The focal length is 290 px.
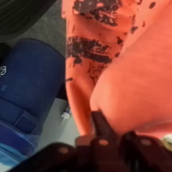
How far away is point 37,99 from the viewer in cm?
211.7

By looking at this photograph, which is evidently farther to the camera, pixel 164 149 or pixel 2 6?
pixel 2 6

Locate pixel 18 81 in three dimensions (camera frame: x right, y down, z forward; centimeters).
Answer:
(-50.2, -3.5, 209.8)

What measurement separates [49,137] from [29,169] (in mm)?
2386

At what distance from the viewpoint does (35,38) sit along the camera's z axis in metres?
2.342

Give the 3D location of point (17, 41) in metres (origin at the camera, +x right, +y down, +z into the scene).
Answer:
(-0.580, -0.377, 2.406)

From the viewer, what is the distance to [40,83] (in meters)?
2.174

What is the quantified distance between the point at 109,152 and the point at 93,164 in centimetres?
1.5

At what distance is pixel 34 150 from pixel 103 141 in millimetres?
1991

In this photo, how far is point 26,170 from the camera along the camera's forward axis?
0.339 ft

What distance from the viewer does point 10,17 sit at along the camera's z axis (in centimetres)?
39.0

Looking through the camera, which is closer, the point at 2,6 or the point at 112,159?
the point at 112,159

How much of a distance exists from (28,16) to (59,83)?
2.004 m

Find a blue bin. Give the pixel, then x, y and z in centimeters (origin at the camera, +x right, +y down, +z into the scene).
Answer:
[24,89], at (-45.5, 2.8, 207.4)

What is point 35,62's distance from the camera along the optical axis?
2.228 metres

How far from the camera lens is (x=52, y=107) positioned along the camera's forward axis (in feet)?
8.308

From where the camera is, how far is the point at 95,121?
0.156 m
